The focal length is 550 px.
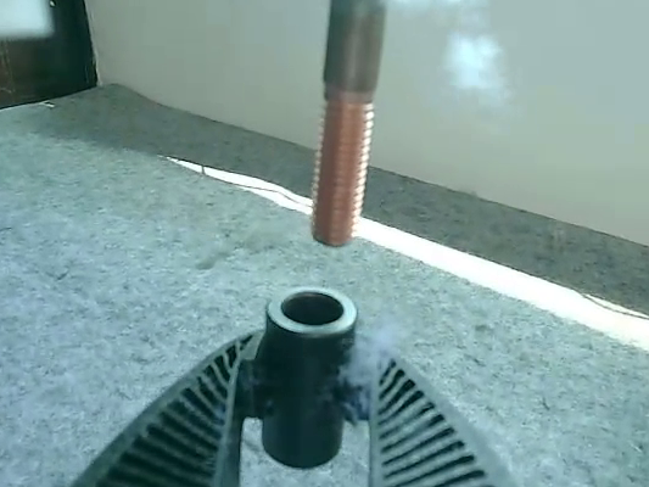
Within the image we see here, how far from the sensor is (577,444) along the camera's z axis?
26.6cm

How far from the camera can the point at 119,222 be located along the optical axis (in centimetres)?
43.7

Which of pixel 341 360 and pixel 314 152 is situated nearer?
pixel 341 360

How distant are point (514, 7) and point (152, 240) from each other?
0.326 meters

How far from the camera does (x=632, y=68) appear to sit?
38.8 centimetres

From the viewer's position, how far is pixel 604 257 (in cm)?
41.4

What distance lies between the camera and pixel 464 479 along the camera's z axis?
8.3cm

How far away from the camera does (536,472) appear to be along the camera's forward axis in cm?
25.2

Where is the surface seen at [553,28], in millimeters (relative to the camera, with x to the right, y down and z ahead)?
(171, -160, 407)

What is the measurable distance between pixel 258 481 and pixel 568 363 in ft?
0.613

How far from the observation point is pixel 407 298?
0.363 meters

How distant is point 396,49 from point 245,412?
0.439 m

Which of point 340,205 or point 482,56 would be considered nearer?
point 340,205

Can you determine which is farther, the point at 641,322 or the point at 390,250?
the point at 390,250

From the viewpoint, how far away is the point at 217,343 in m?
0.319

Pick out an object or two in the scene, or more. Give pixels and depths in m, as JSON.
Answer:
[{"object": "black sleeve", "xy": [307, 369], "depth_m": 0.104}]

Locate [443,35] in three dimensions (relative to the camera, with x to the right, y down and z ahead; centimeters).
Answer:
(10.0, -17.3, 45.7)

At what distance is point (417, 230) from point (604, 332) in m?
0.156
